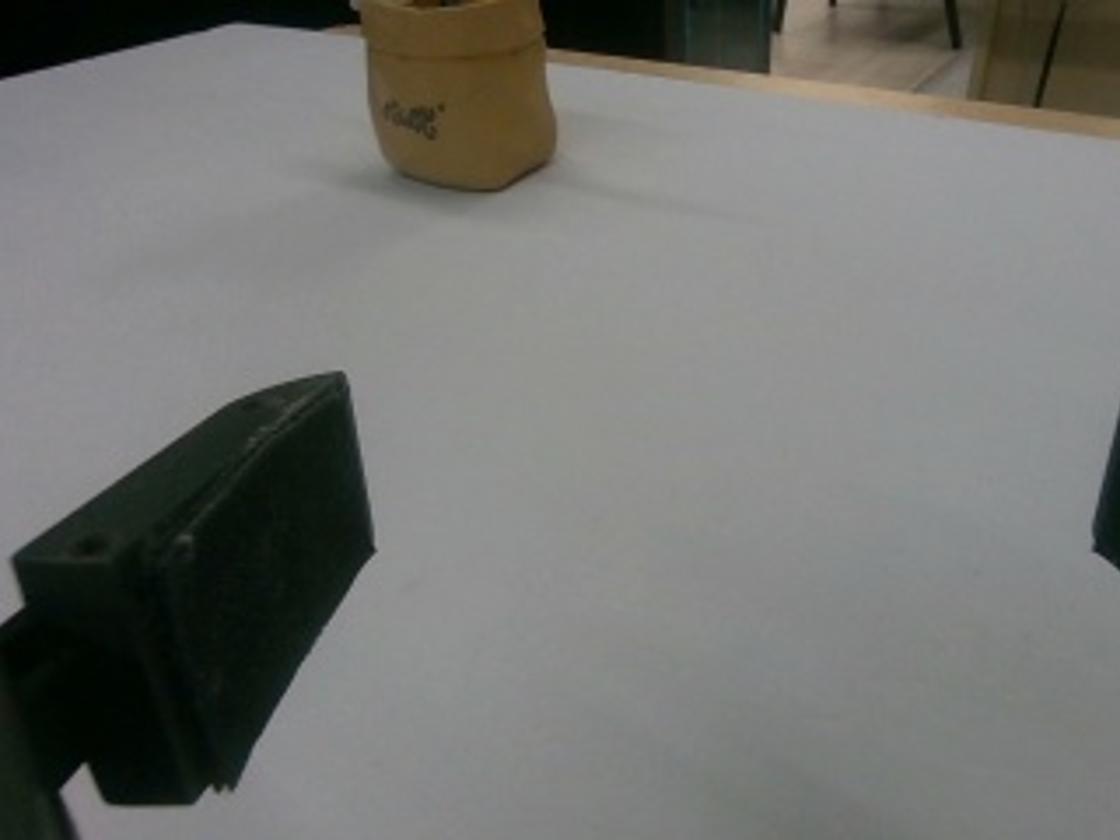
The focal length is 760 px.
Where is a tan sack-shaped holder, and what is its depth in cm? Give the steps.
Location: (460, 110)
Edges: (369, 96), (547, 96)
Span in the image = 547 - 369 = 178 px
True span ~ 8.0 cm
Distance = focal length * true span / span in the image = 760 * 8.0 / 178 = 34.2 cm
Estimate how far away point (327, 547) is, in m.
0.083
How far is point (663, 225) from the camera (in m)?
0.316
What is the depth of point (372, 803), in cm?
13.9
